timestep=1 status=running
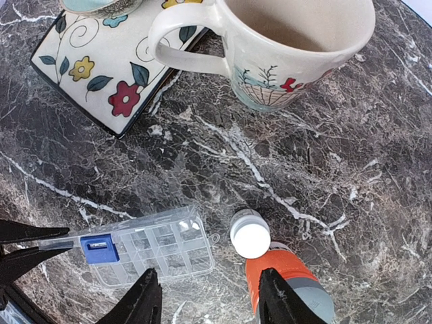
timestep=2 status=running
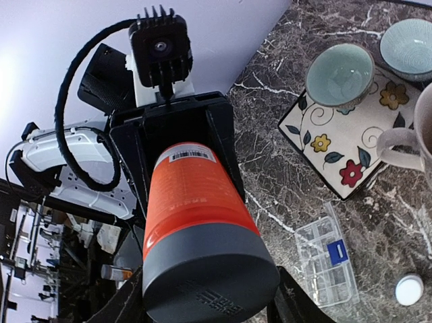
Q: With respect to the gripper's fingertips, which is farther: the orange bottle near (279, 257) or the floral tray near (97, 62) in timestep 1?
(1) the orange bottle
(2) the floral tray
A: 2
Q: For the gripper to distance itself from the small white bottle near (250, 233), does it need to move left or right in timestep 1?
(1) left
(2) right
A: 1
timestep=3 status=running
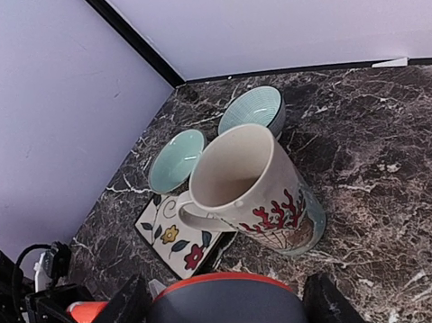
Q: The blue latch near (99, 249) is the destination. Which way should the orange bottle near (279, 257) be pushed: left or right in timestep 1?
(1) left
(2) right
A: 1
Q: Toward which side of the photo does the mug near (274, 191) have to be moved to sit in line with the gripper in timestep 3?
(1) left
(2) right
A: 1
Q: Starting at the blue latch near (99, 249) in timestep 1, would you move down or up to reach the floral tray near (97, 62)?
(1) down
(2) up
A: 2
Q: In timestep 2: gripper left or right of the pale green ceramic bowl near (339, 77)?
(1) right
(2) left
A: 2
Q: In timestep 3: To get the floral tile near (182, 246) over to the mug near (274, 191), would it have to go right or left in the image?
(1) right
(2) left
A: 1
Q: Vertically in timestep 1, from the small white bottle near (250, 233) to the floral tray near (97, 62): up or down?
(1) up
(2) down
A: 1
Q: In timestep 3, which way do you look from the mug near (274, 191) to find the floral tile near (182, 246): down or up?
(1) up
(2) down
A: 2
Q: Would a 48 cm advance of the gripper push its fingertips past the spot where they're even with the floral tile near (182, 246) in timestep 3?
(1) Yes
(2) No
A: 1
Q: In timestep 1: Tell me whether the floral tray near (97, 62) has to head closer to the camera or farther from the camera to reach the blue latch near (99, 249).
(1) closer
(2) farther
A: 1
